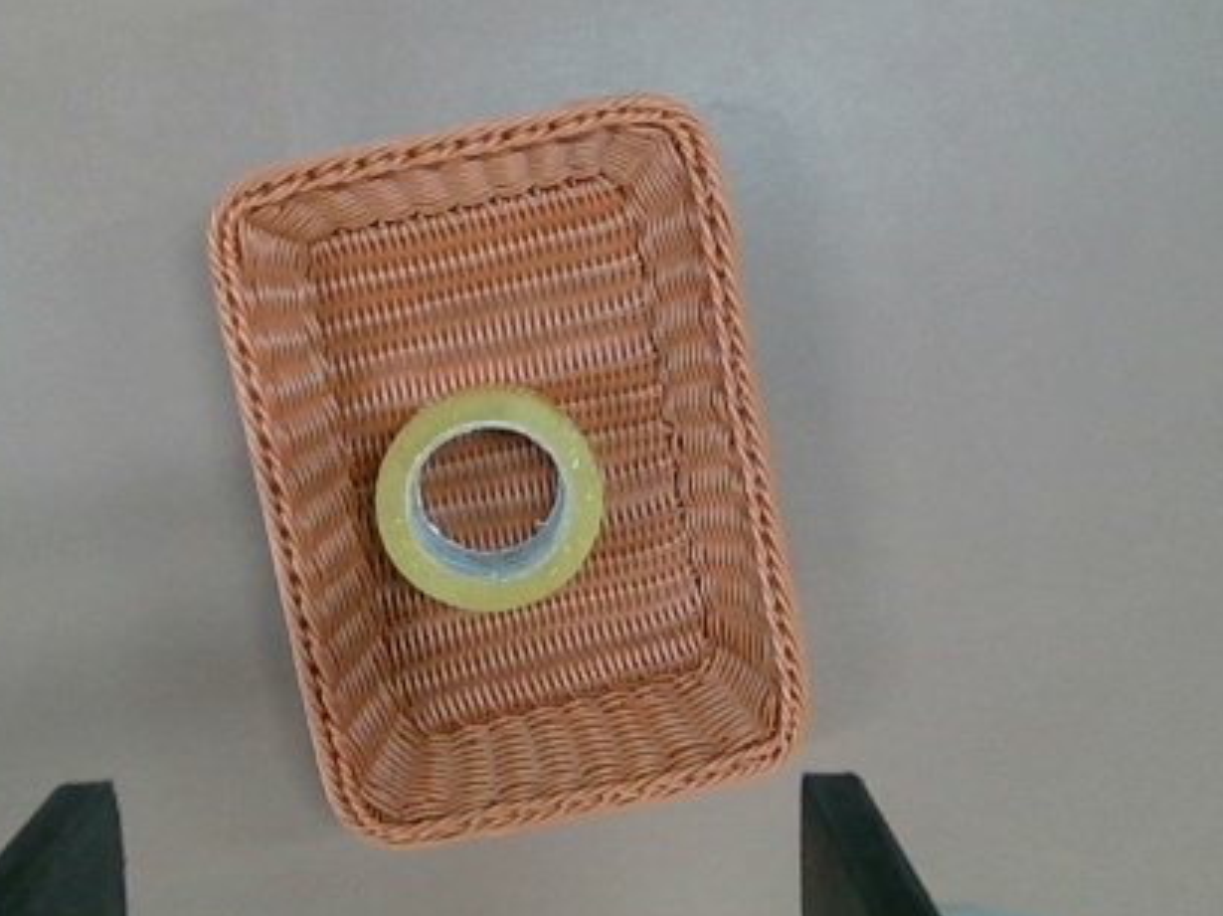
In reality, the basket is 24 centimetres wide.
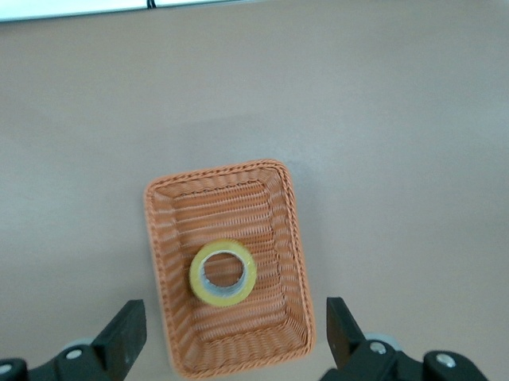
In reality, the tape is 12 centimetres wide.
